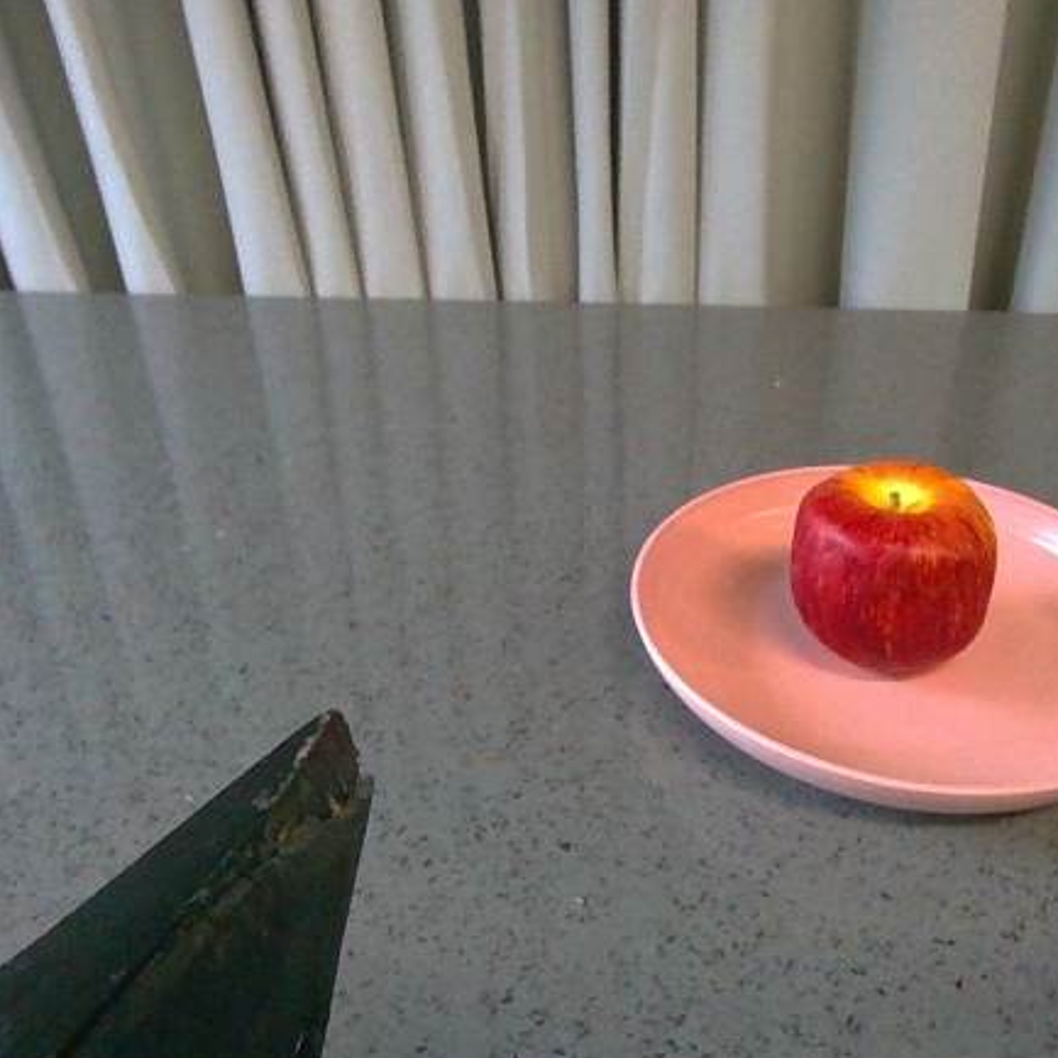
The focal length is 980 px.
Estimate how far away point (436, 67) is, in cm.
63.7
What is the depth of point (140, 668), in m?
0.346
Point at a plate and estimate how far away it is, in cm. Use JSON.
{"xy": [1032, 739], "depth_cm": 31.3}
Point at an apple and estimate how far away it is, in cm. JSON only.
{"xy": [893, 568], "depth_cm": 30.3}
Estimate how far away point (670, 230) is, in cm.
69.3
